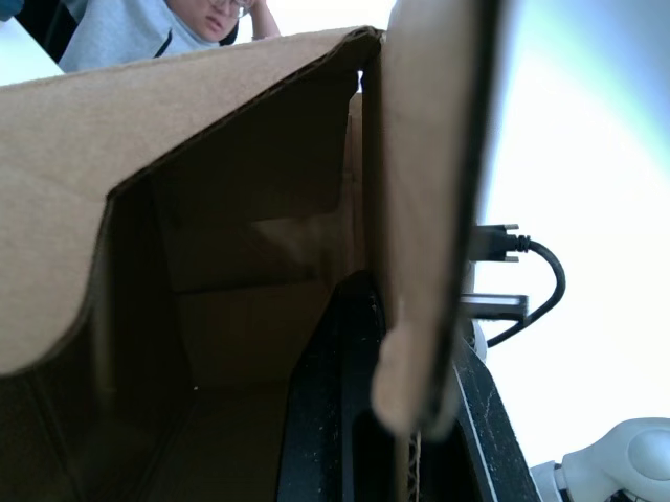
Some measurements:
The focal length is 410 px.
Operator: Distance of point (293,48) from the lens in metres? Digits only.
Robot: 0.058
Operator: Distance of point (431,305) from the lens in metres? Digits only.
Robot: 0.065
Operator: Distance of point (300,408) from the lens in metres? Digits only.
Robot: 0.061
Operator: Distance of point (220,29) from the lens in metres? Digits only.
Robot: 0.862
Operator: Distance of point (429,176) from the lens in metres? Digits only.
Robot: 0.070
